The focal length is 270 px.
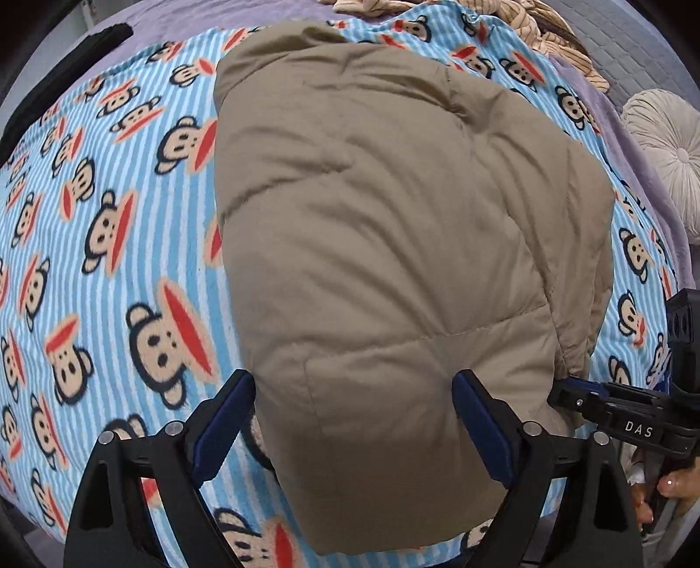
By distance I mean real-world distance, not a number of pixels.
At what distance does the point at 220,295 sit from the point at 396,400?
139mm

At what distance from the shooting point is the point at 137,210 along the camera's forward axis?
0.565 feet

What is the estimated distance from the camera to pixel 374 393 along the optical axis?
99 millimetres

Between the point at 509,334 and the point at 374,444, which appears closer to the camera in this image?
the point at 374,444

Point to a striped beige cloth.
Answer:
[525,26]

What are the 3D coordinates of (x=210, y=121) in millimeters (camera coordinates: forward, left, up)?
(207, 147, 184)

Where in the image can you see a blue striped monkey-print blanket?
[109,261]

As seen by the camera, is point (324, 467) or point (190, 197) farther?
point (190, 197)

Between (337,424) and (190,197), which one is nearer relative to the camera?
(337,424)

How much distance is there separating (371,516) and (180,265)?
0.671 ft

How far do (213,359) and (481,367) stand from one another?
164mm

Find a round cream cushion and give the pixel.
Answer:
(665,148)

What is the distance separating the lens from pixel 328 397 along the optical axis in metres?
0.098

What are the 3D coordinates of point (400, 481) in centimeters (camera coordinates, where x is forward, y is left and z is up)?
(10.4, -2.3, -8.6)

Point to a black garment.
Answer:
(61, 70)

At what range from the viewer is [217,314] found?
0.171 meters

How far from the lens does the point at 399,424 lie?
0.102 m

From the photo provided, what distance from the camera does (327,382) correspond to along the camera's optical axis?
0.098 metres

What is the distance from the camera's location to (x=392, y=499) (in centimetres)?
10.4

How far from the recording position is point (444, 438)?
0.108 meters

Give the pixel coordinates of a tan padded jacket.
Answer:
(393, 227)

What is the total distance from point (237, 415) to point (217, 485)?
0.107 m
